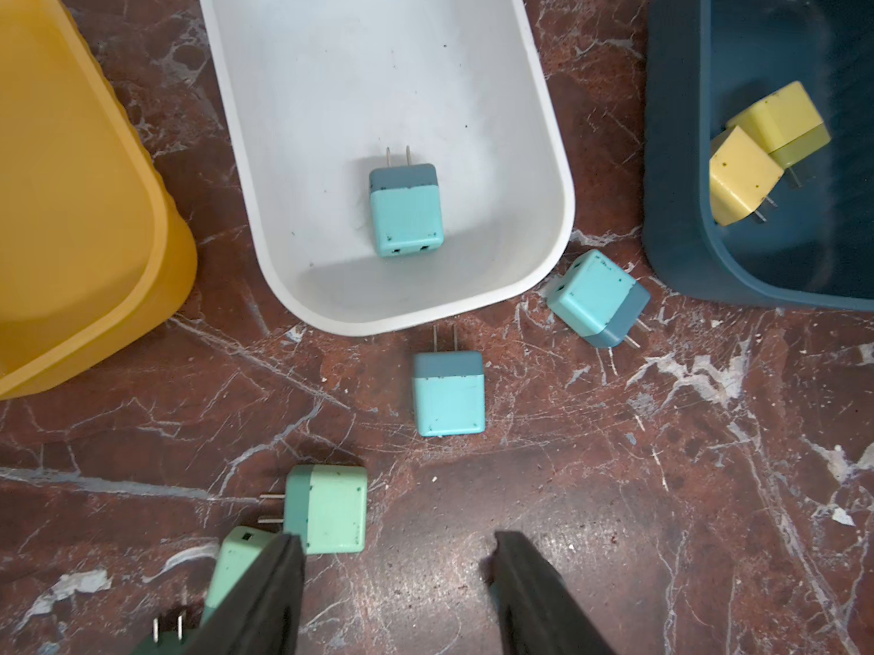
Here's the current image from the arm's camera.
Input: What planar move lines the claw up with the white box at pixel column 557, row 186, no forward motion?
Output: Right by 84 mm and up by 60 mm
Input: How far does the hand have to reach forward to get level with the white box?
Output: About 152 mm
